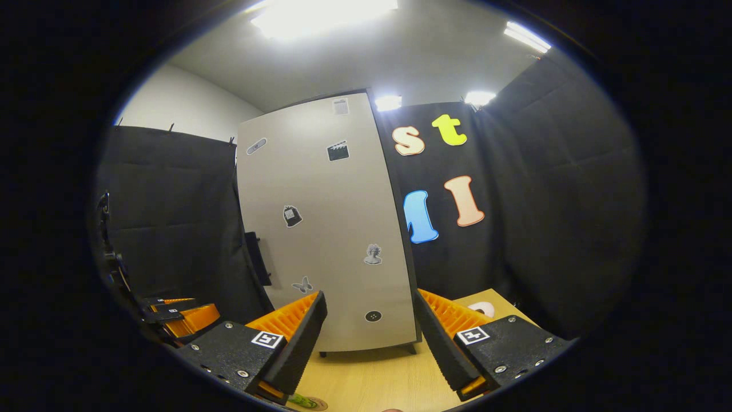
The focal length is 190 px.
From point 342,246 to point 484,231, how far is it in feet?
2.617

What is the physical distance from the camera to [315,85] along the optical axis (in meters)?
1.484

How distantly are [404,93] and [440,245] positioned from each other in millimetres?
2143

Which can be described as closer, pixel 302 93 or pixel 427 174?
pixel 427 174

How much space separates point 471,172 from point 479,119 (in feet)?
1.422

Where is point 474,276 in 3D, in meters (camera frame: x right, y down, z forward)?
(0.554, 0.384, 0.768)

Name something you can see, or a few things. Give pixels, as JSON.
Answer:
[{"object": "round brown coaster", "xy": [304, 402]}]

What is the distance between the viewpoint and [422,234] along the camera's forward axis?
2.730ft

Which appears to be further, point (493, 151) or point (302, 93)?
point (302, 93)

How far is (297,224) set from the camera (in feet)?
1.029

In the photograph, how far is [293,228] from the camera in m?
0.313

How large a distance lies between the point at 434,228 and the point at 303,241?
679 millimetres

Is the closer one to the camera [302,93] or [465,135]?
[465,135]

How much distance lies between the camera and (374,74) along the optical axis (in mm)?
1469

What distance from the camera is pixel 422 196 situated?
86.9cm

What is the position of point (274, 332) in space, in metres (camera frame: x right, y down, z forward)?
(-0.052, 0.078, 0.071)

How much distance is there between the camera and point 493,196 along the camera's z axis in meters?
0.804

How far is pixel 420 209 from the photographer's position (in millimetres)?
858
